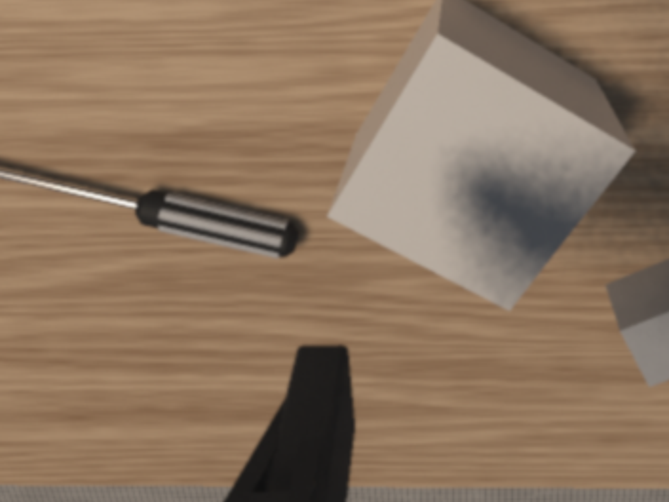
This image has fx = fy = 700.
fingertips → the block seen at (479, 153) ... 8.7 cm.
fingertips → the screwdriver ... 18.5 cm.
fingertips → the cube seen at (662, 322) ... 15.2 cm.
